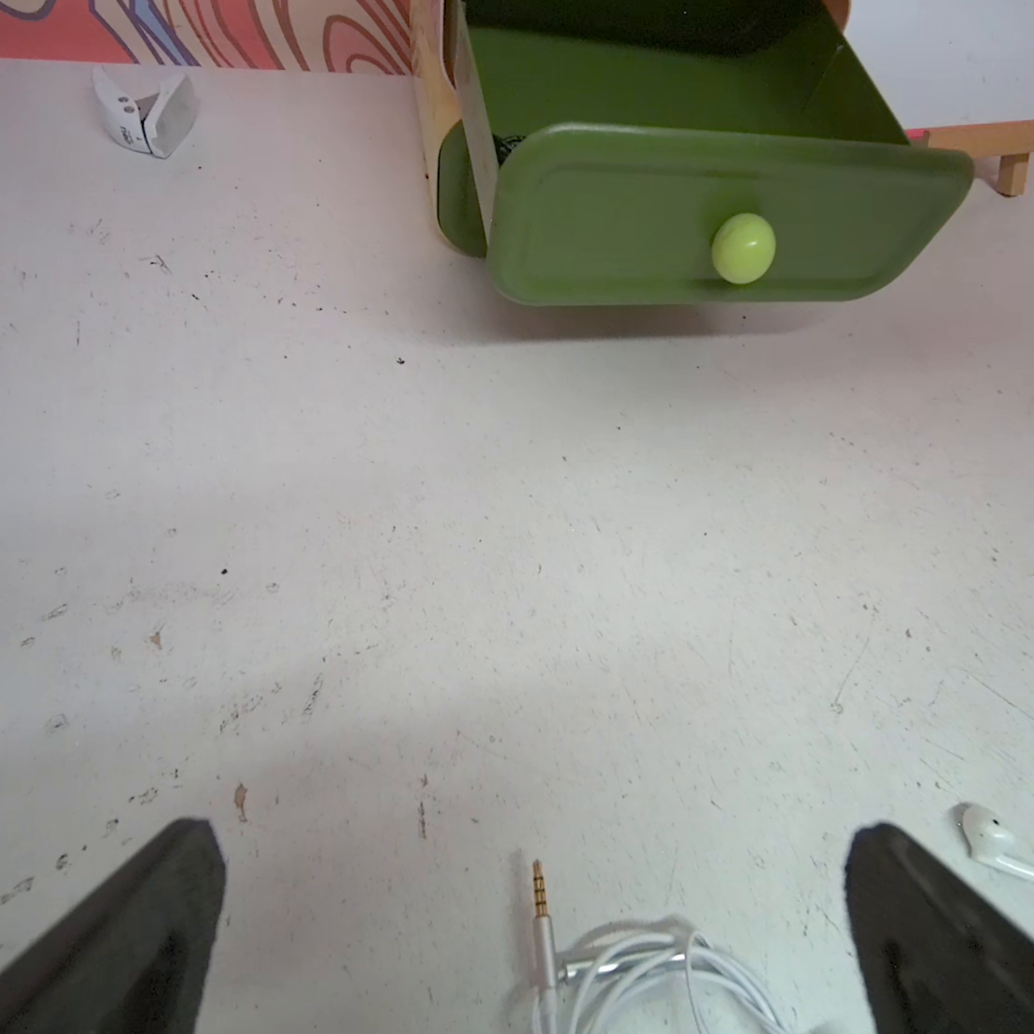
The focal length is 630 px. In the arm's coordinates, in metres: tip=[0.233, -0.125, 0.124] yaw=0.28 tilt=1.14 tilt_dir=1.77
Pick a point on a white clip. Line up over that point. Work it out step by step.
White clip: pixel (149, 123)
Where the gripper would land: (480, 939)
Gap right in the picture ≈ -0.213 m
Gap up in the picture ≈ 0.360 m
Picture right, in the arm's axes = (cos(yaw), sin(yaw)) = (cos(0.28), sin(0.28)) = (0.961, 0.276)
Picture up, in the arm's axes = (-sin(yaw), cos(yaw)) = (-0.276, 0.961)
Move = gap right × picture right + gap up × picture up = -0.213 × (0.961, 0.276) + 0.360 × (-0.276, 0.961) = (-0.304, 0.287) m
Goal = tip + move = (0.233, -0.125) + (-0.304, 0.287) = (-0.071, 0.162) m
Length of the move = √((-0.304)² + 0.287²) = 0.418 m
Lined up to begin with (within 0.02 m)? 0.418 ≥ 0.02, so no
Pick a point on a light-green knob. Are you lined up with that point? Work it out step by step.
Light-green knob: pixel (747, 236)
Where the gripper would land: (480, 939)
Gap right in the picture ≈ 0.078 m
Gap up in the picture ≈ 0.200 m
Picture right, in the arm's axes = (cos(yaw), sin(yaw)) = (cos(0.28), sin(0.28)) = (0.961, 0.276)
Picture up, in the arm's axes = (-sin(yaw), cos(yaw)) = (-0.276, 0.961)
Move = gap right × picture right + gap up × picture up = 0.078 × (0.961, 0.276) + 0.200 × (-0.276, 0.961) = (0.020, 0.214) m
Goal = tip + move = (0.233, -0.125) + (0.020, 0.214) = (0.253, 0.089) m
Length of the move = √(0.020² + 0.214²) = 0.215 m
Lined up (within 0.02 m)? 0.215 ≥ 0.02, so no
